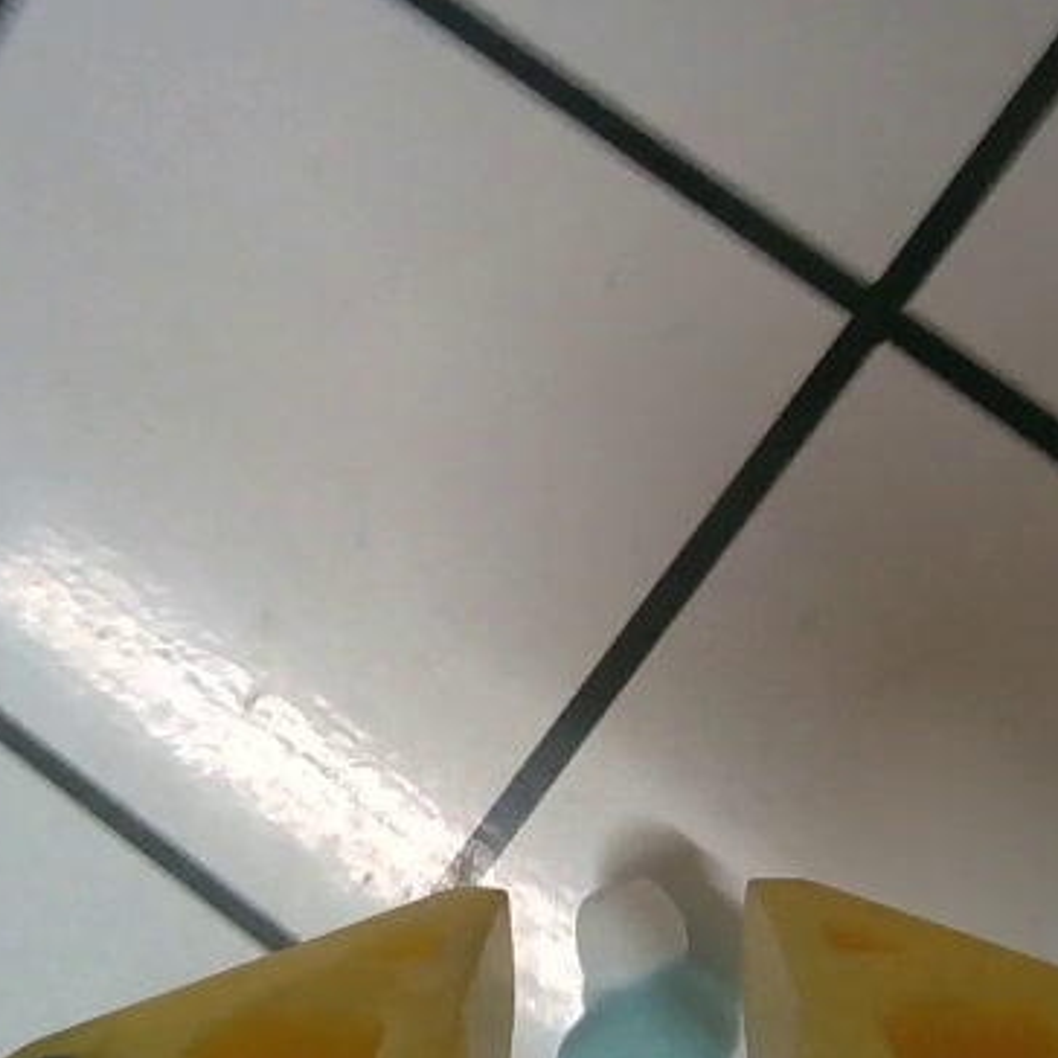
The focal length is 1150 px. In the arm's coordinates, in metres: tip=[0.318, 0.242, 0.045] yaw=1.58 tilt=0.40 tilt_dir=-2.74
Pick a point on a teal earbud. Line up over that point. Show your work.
Teal earbud: at (643, 1039)
Going straight down, the gripper lands at: (676, 801)
Gap right in the picture ~ -0.002 m
Gap up in the picture ~ -0.021 m
Picture right, in the arm's axes = (cos(yaw), sin(yaw)) = (cos(1.58), sin(1.58)) = (-0.009, 1.000)
Picture up, in the arm's axes = (-sin(yaw), cos(yaw)) = (-1.000, -0.009)
Move = gap right * picture right + gap up * picture up = -0.002 * (-0.009, 1.000) + (-0.021) * (-1.000, -0.009) = (0.021, -0.002) m
Target = tip + move = (0.318, 0.242) + (0.021, -0.002) = (0.339, 0.240) m
Distance to move = sqrt(0.021**2 + (-0.002)**2) = 0.021 m
Lined up before moving (within 0.02 m)? 0.021 >= 0.02, so no
